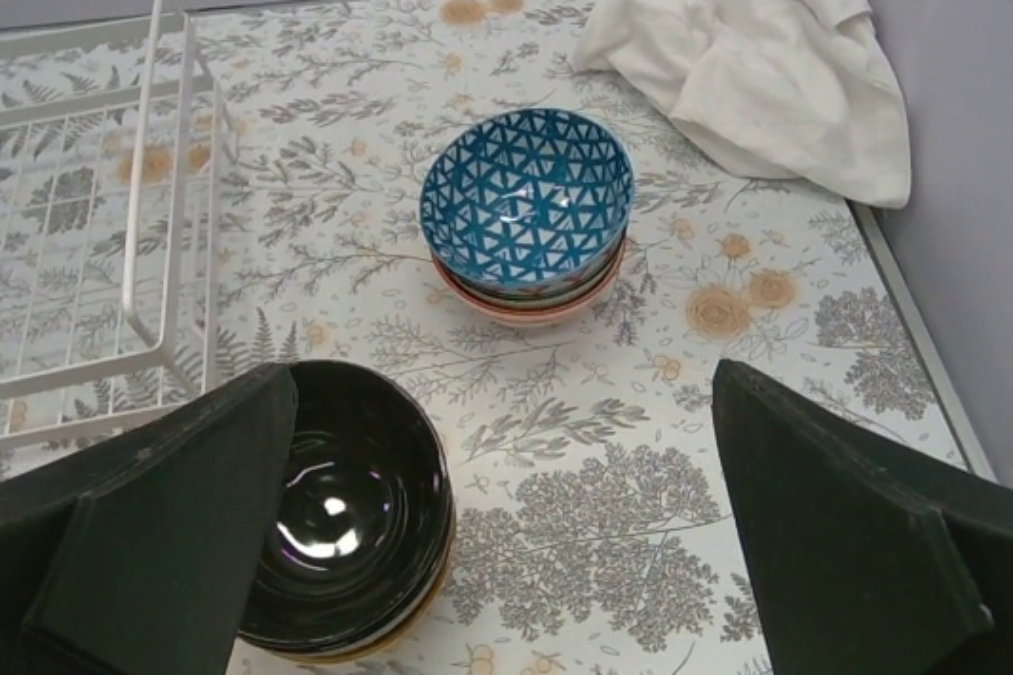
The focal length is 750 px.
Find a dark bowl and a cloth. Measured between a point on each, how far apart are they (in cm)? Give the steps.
Dark bowl: at (352, 556), depth ~ 32.8 cm
Cloth: at (759, 56), depth ~ 52.6 cm
Gap across the image ~ 37.4 cm
Depth gap = 52.6 - 32.8 = 19.8 cm
Distance = sqrt(gap across the image**2 + depth gap**2) = sqrt(37.4**2 + 19.8**2) = 42.3 cm
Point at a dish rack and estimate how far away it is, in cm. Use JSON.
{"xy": [65, 153], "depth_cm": 56.8}
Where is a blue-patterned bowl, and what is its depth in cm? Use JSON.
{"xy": [527, 200], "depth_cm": 45.6}
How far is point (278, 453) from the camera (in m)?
0.140
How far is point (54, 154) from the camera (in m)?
0.567
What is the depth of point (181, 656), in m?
0.099
